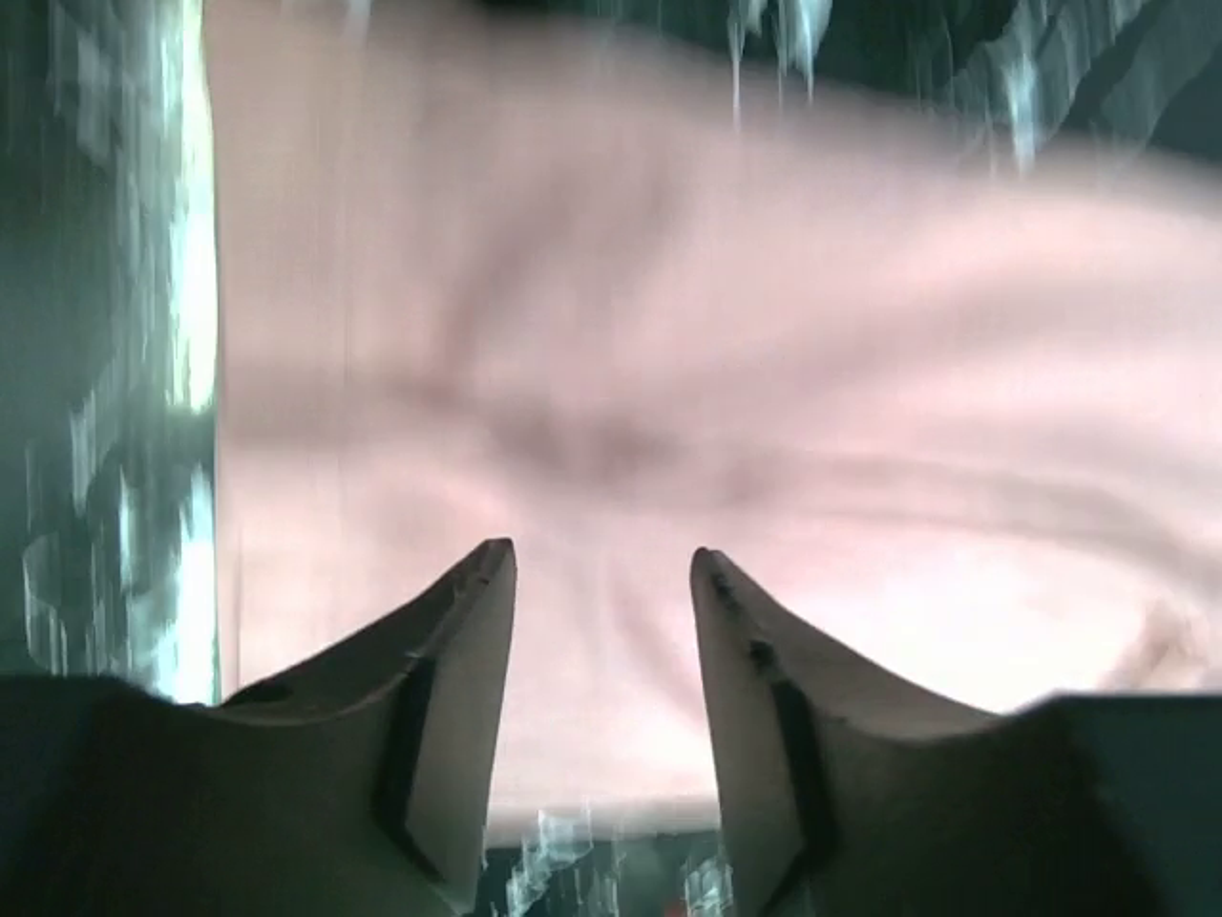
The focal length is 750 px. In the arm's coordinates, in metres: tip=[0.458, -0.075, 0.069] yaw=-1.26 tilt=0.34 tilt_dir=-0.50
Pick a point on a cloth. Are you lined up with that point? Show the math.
Cloth: pixel (608, 325)
Going straight down, the gripper lands at: (556, 423)
Gap right in the picture ≈ 0.013 m
Gap up in the picture ≈ 0.025 m
Picture right, in the arm's axes = (cos(yaw), sin(yaw)) = (cos(-1.26), sin(-1.26)) = (0.306, -0.952)
Picture up, in the arm's axes = (-sin(yaw), cos(yaw)) = (0.952, 0.306)
Move = gap right · picture right + gap up · picture up = 0.013 · (0.306, -0.952) + 0.025 · (0.952, 0.306) = (0.028, -0.005) m
Target = tip + move = (0.458, -0.075) + (0.028, -0.005) = (0.486, -0.080) m
Distance to move = √(0.028² + (-0.005)²) = 0.028 m
Lined up (within 0.02 m)? 0.028 ≥ 0.02, so no
